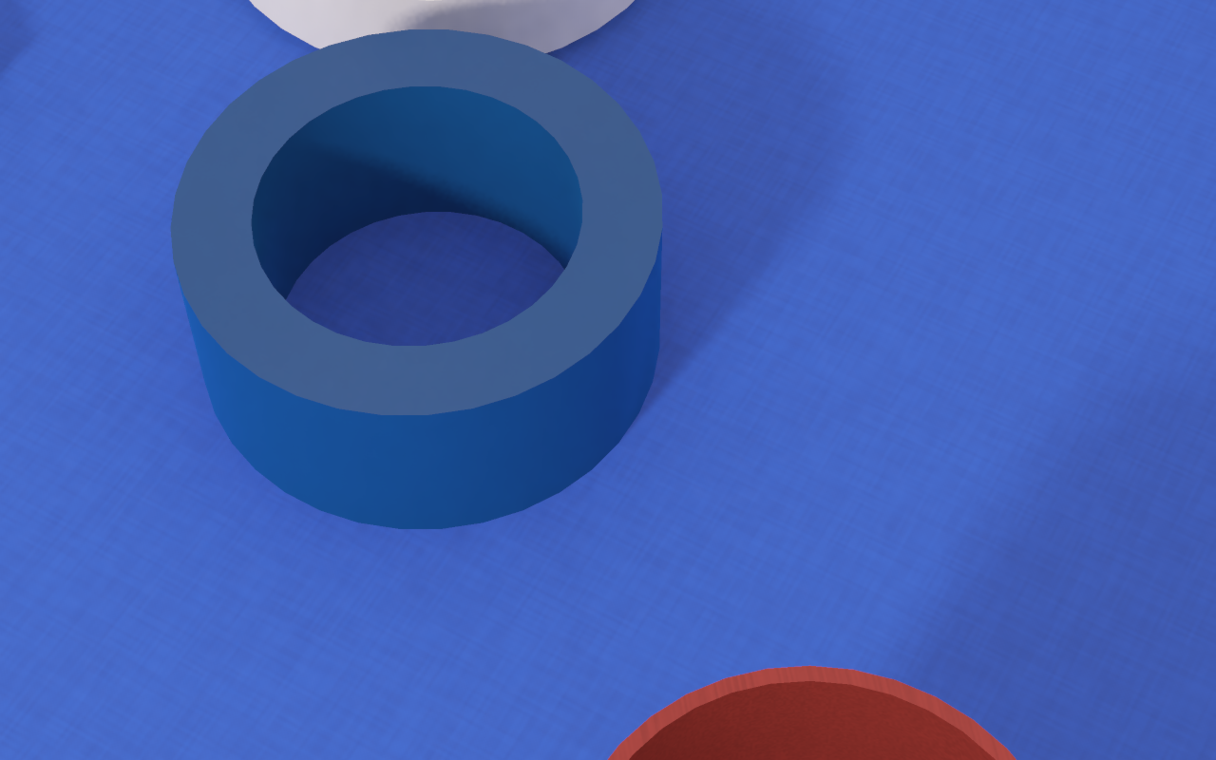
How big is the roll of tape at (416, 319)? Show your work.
Actual size ≈ 12.2 cm
Edges: (416, 29), (416, 528)
Size in pixels = 528 - 29 = 499 px
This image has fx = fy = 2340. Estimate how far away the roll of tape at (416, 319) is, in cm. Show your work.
Depth = focal length * actual size / size in pixels = 2340 * 12.2 / 499 = 57.2 cm
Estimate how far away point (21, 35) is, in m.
0.632
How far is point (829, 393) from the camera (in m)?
0.565
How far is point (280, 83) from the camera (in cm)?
55.8
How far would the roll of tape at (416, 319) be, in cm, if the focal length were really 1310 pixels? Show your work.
Depth = focal length * actual size / size in pixels = 1310 * 12.2 / 499 = 32.0 cm
